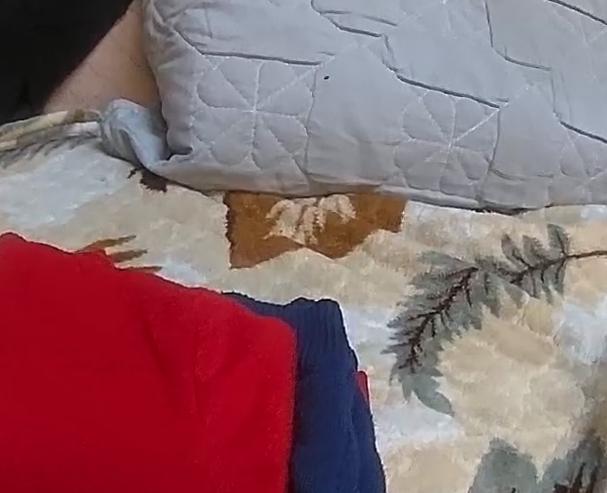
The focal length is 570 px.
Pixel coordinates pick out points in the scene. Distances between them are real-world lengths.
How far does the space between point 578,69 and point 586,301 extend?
206 mm

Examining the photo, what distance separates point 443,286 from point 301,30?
0.654 ft

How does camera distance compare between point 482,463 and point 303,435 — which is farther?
point 482,463

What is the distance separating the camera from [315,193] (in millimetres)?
406

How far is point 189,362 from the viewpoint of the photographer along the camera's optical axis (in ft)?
0.728

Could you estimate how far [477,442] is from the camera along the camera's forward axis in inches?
10.61

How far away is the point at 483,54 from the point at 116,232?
303 mm

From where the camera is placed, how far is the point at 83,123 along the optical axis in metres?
0.500

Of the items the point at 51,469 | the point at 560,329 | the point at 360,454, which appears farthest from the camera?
the point at 560,329

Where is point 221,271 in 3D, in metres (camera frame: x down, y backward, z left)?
(0.015, -0.342, 0.049)

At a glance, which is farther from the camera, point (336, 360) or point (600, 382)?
point (600, 382)

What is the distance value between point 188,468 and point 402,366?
0.500 ft

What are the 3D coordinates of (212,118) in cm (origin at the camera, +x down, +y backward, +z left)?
(-8.6, -37.1, 5.7)

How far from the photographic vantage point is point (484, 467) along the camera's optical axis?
10.14 inches

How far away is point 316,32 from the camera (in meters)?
0.388

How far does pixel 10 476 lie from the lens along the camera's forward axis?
0.163 metres

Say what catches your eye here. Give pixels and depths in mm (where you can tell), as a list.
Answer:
- leaf-patterned blanket [596,406]: 285 mm
- grey quilted pillow [410,43]: 402 mm
- navy blue band [340,480]

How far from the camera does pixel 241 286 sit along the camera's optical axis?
33.5cm
